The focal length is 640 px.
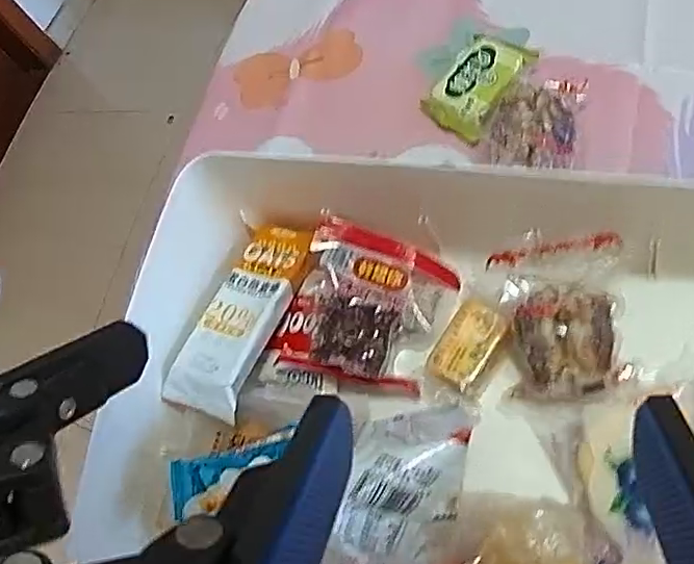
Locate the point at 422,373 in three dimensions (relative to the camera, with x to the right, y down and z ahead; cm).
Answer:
(3.8, 4.7, 32.5)

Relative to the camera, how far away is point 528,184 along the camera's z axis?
26.5cm

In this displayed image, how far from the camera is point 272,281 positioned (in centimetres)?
34.9

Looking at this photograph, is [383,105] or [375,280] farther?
[383,105]

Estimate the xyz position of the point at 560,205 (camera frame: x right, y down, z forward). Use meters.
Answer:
(0.095, -0.034, 0.271)

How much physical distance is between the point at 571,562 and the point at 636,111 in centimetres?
25.5

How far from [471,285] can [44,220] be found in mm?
1573

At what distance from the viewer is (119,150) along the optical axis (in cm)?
157.7

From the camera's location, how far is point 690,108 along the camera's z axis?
32.4cm

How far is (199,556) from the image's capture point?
0.08 m

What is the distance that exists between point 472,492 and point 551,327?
84 millimetres

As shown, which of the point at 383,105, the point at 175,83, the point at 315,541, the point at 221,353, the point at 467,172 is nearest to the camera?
the point at 315,541

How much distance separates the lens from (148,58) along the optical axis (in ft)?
5.55

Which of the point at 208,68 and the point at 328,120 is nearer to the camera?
the point at 328,120

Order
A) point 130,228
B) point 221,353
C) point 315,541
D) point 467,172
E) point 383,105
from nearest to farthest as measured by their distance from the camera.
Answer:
point 315,541 < point 467,172 < point 221,353 < point 383,105 < point 130,228

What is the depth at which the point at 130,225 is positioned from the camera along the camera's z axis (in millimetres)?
1444

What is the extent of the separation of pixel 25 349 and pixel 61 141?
0.62 meters

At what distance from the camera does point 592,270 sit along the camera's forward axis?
0.29 metres

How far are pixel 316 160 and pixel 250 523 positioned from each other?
24.1cm

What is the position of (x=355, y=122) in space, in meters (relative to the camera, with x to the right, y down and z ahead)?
(0.004, -0.106, 0.416)

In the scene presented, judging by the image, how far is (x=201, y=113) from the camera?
486 mm

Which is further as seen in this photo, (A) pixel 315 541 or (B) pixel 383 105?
(B) pixel 383 105

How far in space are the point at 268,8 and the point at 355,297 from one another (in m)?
0.30
